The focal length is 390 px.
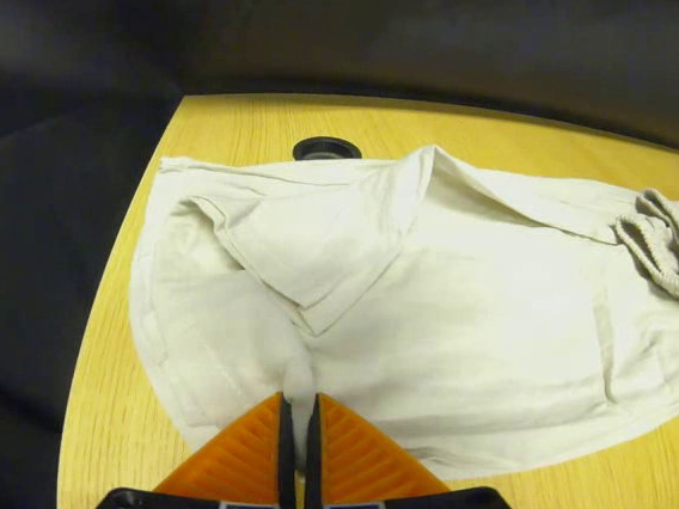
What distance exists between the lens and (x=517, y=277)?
192 millimetres

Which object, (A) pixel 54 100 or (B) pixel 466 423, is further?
(A) pixel 54 100

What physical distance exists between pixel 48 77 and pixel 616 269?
1.548 ft

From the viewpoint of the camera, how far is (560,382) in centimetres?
14.7

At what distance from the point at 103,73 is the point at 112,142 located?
0.260 ft

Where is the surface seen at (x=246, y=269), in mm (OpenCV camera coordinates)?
(-43, 8, 175)

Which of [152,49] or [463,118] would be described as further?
[463,118]

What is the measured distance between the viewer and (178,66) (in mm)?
286

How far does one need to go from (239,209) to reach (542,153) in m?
0.318

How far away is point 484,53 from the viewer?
304mm

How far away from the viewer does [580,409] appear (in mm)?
139

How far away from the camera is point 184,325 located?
0.499ft

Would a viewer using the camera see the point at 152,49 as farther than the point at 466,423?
Yes

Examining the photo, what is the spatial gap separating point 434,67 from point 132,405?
1.244 ft

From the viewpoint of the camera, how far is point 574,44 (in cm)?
29.8

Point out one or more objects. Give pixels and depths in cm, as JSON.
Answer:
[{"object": "trousers", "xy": [494, 329], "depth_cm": 16.5}, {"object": "yellow wood-grain worktop", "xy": [111, 424], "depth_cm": 12.1}]

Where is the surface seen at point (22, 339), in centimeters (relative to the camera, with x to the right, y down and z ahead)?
(-22.9, 7.6, 20.2)

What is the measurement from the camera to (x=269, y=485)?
0.264 feet
